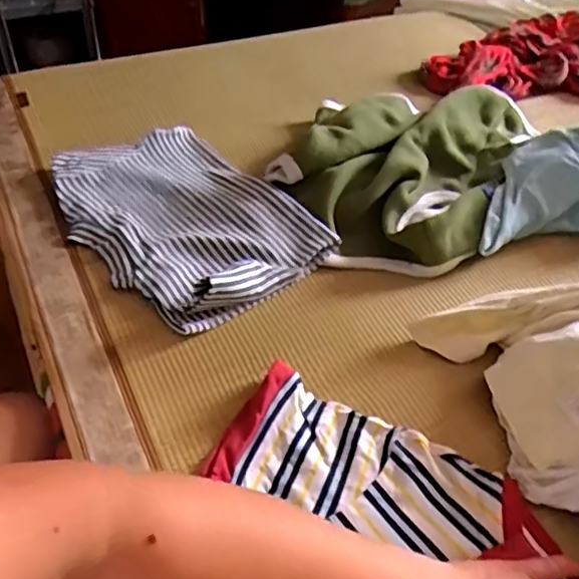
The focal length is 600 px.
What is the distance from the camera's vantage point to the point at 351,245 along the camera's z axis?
2.135 feet

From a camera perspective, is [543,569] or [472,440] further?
[472,440]

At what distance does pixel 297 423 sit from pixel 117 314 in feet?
0.685

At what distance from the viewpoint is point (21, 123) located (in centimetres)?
78.6

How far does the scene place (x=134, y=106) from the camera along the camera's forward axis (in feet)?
3.244

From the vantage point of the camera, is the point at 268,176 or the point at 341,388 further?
the point at 268,176

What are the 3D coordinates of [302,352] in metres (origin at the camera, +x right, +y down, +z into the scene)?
(0.012, 0.060, 0.569)

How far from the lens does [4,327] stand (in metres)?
1.145

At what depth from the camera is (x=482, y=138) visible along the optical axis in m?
0.771

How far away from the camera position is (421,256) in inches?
25.03

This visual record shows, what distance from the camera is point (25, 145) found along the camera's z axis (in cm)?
75.6

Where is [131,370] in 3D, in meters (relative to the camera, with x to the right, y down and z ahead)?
(-0.142, 0.073, 0.541)

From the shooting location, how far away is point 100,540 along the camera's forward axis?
0.863 ft

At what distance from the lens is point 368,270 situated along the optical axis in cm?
65.0

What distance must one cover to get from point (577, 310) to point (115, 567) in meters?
0.448

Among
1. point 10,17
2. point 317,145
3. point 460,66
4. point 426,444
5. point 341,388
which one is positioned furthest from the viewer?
point 10,17

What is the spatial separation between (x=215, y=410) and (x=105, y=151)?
375 mm

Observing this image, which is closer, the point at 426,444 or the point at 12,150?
the point at 426,444

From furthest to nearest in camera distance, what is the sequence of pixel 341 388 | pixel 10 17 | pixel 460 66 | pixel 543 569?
pixel 10 17 > pixel 460 66 > pixel 341 388 > pixel 543 569

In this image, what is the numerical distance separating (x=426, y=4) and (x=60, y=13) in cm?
83.7

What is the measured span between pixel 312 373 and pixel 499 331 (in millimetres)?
178

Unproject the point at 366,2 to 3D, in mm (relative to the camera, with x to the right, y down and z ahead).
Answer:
(228, -847, 1784)

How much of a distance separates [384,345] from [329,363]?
0.059 metres
